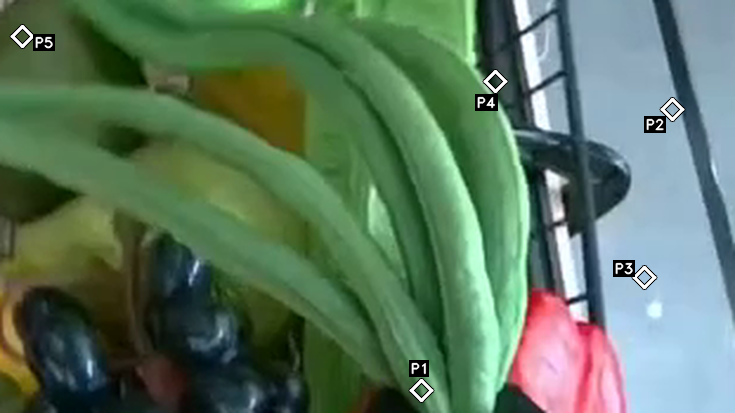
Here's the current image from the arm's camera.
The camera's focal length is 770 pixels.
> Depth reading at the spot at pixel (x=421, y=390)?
It's roughly 0.3 ft from the lens.
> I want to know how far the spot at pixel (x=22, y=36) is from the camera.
About 0.8 ft from the camera.
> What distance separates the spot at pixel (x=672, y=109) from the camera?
The camera is 6.6 ft from the spot at pixel (x=672, y=109).
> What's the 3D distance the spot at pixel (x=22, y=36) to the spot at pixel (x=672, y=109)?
The distance is about 6.6 ft.
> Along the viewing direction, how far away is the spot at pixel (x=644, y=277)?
About 5.6 ft from the camera.
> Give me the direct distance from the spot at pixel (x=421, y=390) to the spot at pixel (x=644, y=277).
Somewhere around 5.7 ft.
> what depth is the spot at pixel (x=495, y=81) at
Depth: 1.4 ft.
